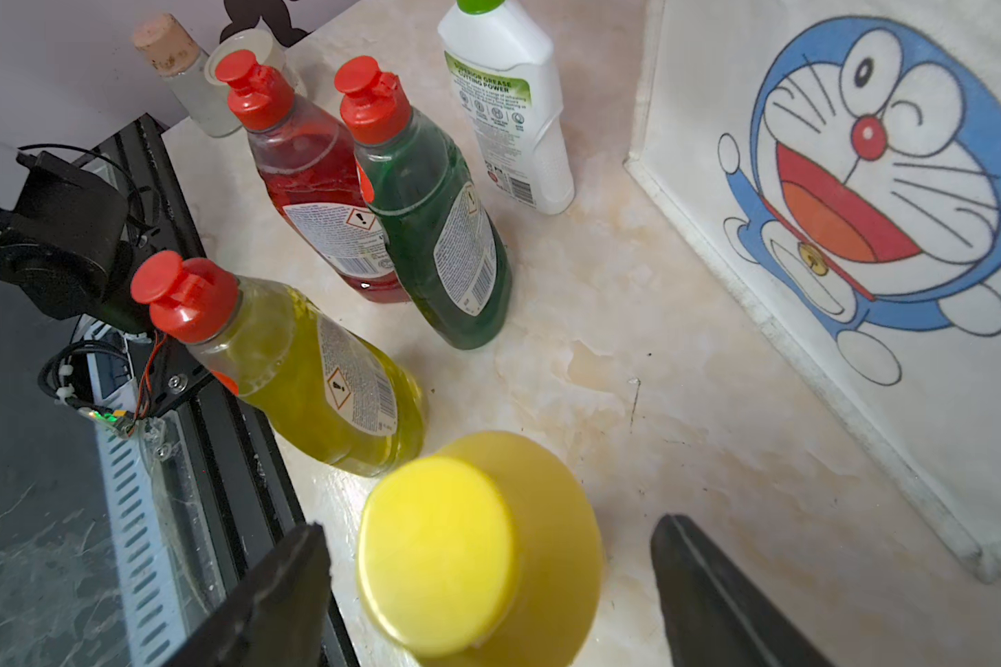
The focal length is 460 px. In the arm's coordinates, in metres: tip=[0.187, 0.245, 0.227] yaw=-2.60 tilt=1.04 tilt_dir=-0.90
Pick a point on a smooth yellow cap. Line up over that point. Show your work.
Smooth yellow cap: at (436, 545)
Spot straight below the gripper: (494, 548)
Error right in the image ≈ -0.005 m
Error up in the image ≈ -0.002 m
Image right, in the arm's axes = (cos(yaw), sin(yaw)) = (cos(-2.60), sin(-2.60)) = (-0.857, -0.516)
Image up, in the arm's axes = (-sin(yaw), cos(yaw)) = (0.516, -0.857)
Move = error right × image right + error up × image up = -0.005 × (-0.857, -0.516) + (-0.002) × (0.516, -0.857) = (0.003, 0.004) m
New position = tip + move = (0.187, 0.245) + (0.003, 0.004) = (0.190, 0.249) m
Length of the move = √(0.003² + 0.004²) = 0.005 m
Already lined up (within 0.02 m)? 0.005 < 0.02, so yes
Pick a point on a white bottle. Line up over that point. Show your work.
White bottle: at (496, 44)
Spot straight below the gripper: (494, 548)
Error right in the image ≈ -0.011 m
Error up in the image ≈ 0.251 m
Image right, in the arm's axes = (cos(yaw), sin(yaw)) = (cos(-2.60), sin(-2.60)) = (-0.857, -0.516)
Image up, in the arm's axes = (-sin(yaw), cos(yaw)) = (0.516, -0.857)
Move = error right × image right + error up × image up = -0.011 × (-0.857, -0.516) + 0.251 × (0.516, -0.857) = (0.139, -0.209) m
New position = tip + move = (0.187, 0.245) + (0.139, -0.209) = (0.326, 0.036) m
Length of the move = √(0.139² + (-0.209)²) = 0.251 m
Already lined up (within 0.02 m)? 0.251 ≥ 0.02, so no
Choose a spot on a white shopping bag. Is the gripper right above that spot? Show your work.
White shopping bag: at (900, 141)
Spot straight below the gripper: (494, 548)
Error right in the image ≈ 0.145 m
Error up in the image ≈ 0.127 m
Image right, in the arm's axes = (cos(yaw), sin(yaw)) = (cos(-2.60), sin(-2.60)) = (-0.857, -0.516)
Image up, in the arm's axes = (-sin(yaw), cos(yaw)) = (0.516, -0.857)
Move = error right × image right + error up × image up = 0.145 × (-0.857, -0.516) + 0.127 × (0.516, -0.857) = (-0.059, -0.184) m
New position = tip + move = (0.187, 0.245) + (-0.059, -0.184) = (0.128, 0.061) m
Length of the move = √((-0.059)² + (-0.184)²) = 0.193 m
Lined up (within 0.02 m)? 0.193 ≥ 0.02, so no
